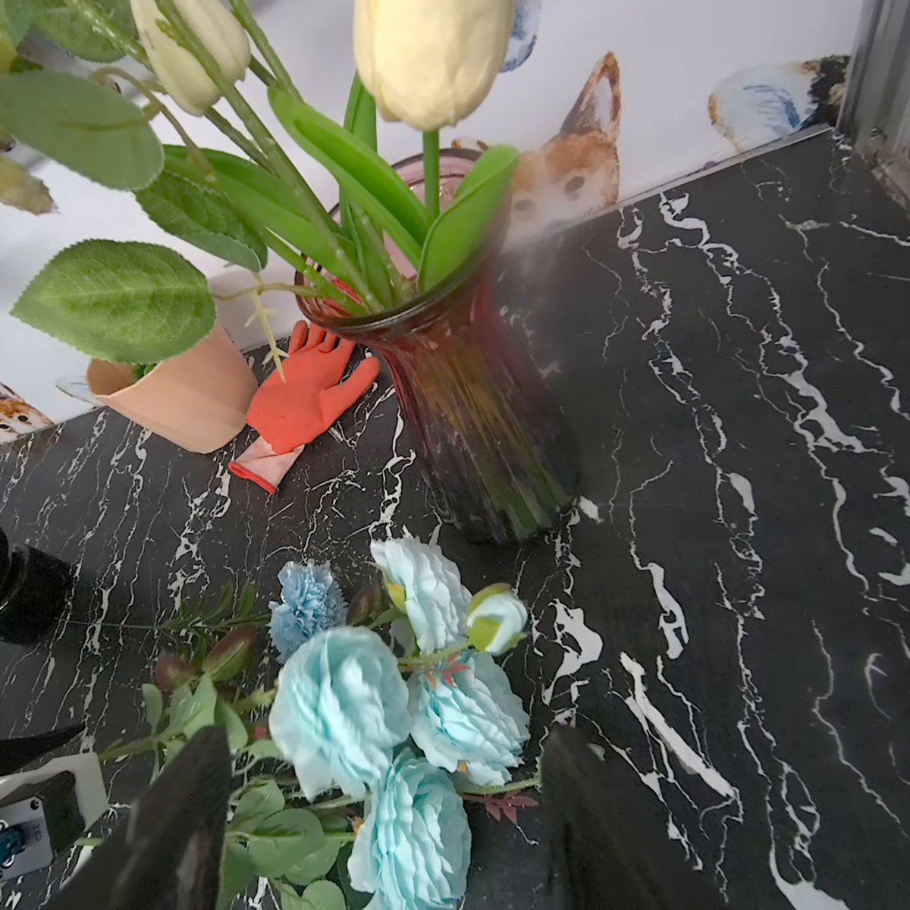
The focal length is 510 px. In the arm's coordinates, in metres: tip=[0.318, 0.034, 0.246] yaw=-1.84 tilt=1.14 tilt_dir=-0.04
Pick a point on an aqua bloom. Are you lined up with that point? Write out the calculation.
Aqua bloom: at (415, 842)
Spot straight below the gripper: (585, 821)
Offset right in the image ≈ -0.069 m
Offset up in the image ≈ -0.010 m
Image right, in the arm's axes = (cos(yaw), sin(yaw)) = (cos(-1.84), sin(-1.84)) = (-0.266, -0.964)
Image up, in the arm's axes = (-sin(yaw), cos(yaw)) = (0.964, -0.266)
Move = offset right × image right + offset up × image up = -0.069 × (-0.266, -0.964) + (-0.010) × (0.964, -0.266) = (0.009, 0.069) m
Target = tip + move = (0.318, 0.034) + (0.009, 0.069) = (0.327, 0.103) m
Distance to move = √(0.009² + 0.069²) = 0.070 m
Lined up (within 0.02 m)? 0.070 ≥ 0.02, so no
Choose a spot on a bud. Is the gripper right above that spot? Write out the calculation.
Bud: at (233, 652)
Spot straight below the gripper: (585, 821)
Offset right in the image ≈ -0.215 m
Offset up in the image ≈ 0.093 m
Image right, in the arm's axes = (cos(yaw), sin(yaw)) = (cos(-1.84), sin(-1.84)) = (-0.266, -0.964)
Image up, in the arm's axes = (-sin(yaw), cos(yaw)) = (0.964, -0.266)
Move = offset right × image right + offset up × image up = -0.215 × (-0.266, -0.964) + 0.093 × (0.964, -0.266) = (0.147, 0.183) m
Target = tip + move = (0.318, 0.034) + (0.147, 0.183) = (0.465, 0.217) m
Distance to move = √(0.147² + 0.183²) = 0.235 m
Lined up (within 0.02 m)? 0.235 ≥ 0.02, so no
